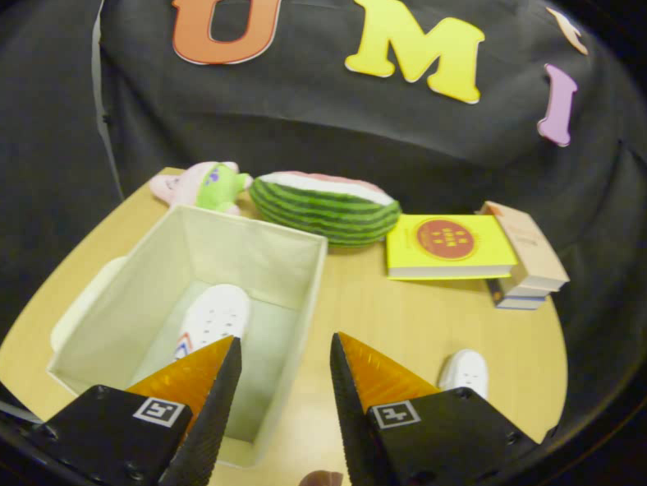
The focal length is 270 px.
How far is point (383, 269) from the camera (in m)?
0.49
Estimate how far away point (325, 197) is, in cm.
42.8
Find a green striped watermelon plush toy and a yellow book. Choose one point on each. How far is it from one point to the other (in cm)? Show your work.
Green striped watermelon plush toy: pixel (341, 209), depth ≈ 43.0 cm
Yellow book: pixel (443, 246), depth ≈ 45.7 cm
Offset across the image ≈ 23.0 cm
Depth offset = 45.7 - 43.0 = 2.7 cm
Straight-line distance = √(offset across the image² + depth offset²) = √(23.0² + 2.7²) = 23.2 cm
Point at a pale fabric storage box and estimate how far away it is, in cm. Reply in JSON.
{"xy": [206, 247], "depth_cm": 32.8}
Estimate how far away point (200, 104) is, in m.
0.63
